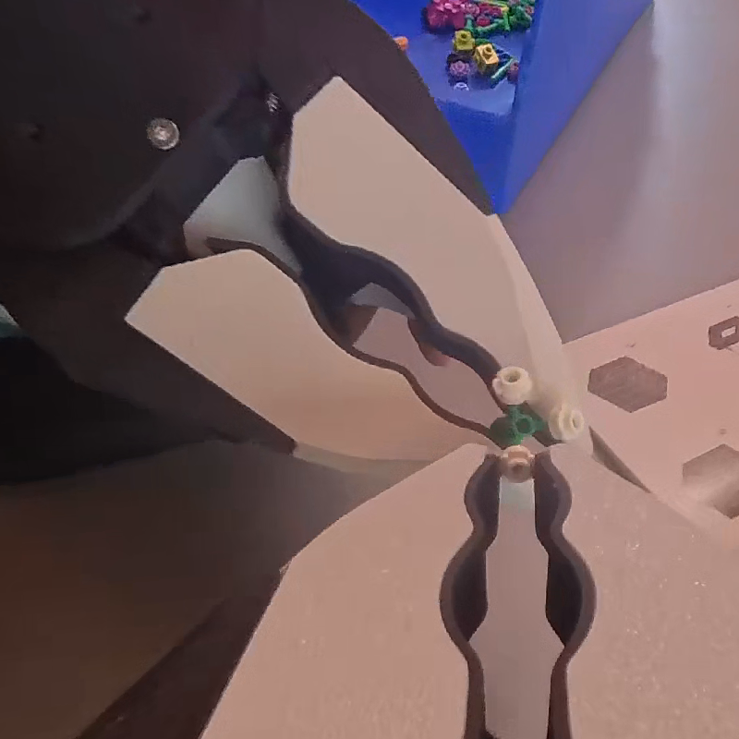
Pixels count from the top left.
sensor-to-spot at 232,728 distance ... 2.9 in.
measured distance the spot at 426,207 to the spot at 503,314 ... 1.0 in.
the spot at 503,314 z distance from camera ... 6.1 in.
camera-nearest of the spot at 714,30 and the spot at 163,612 ... The spot at 163,612.
the spot at 376,329 distance to camera ... 11.1 in.
the spot at 426,207 depth estimate ... 6.3 in.
